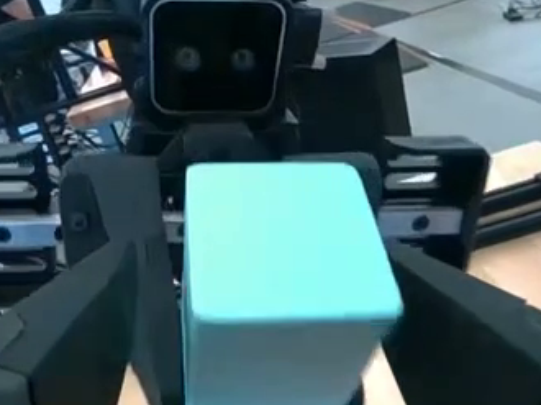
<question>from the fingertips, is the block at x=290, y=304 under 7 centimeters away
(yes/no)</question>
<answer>Yes</answer>
